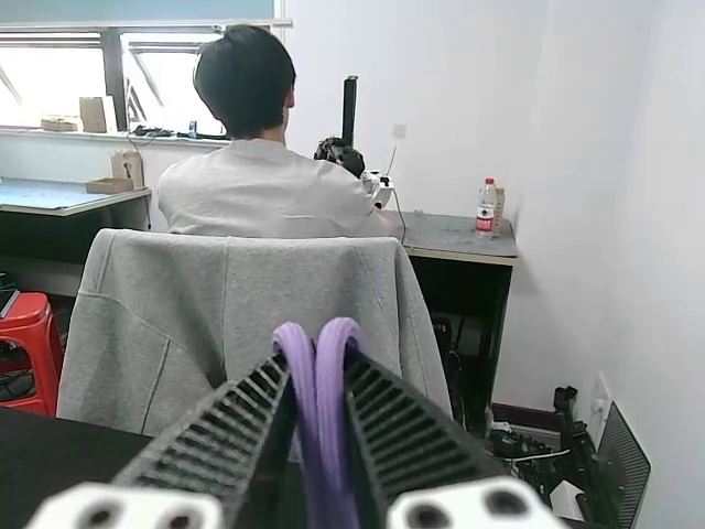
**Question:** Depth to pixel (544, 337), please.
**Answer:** It's roughly 179.2 centimetres from the lens.

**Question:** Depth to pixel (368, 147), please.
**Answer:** It's roughly 222.3 centimetres from the lens.

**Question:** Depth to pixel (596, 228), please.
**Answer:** It's roughly 164.5 centimetres from the lens.

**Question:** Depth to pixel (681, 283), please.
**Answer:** It's roughly 110.4 centimetres from the lens.

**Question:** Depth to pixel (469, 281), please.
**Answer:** It's roughly 194.5 centimetres from the lens.

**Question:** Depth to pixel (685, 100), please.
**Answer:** It's roughly 121.2 centimetres from the lens.

